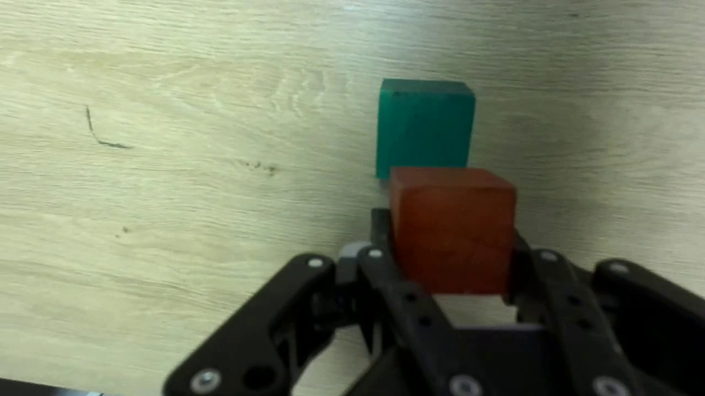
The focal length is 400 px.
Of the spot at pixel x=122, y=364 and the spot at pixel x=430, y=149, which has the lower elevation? spot at pixel x=122, y=364
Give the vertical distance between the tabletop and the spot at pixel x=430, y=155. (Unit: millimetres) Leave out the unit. 54
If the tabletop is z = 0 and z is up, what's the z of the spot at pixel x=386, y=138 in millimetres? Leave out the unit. 53
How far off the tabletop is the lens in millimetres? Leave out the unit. 265
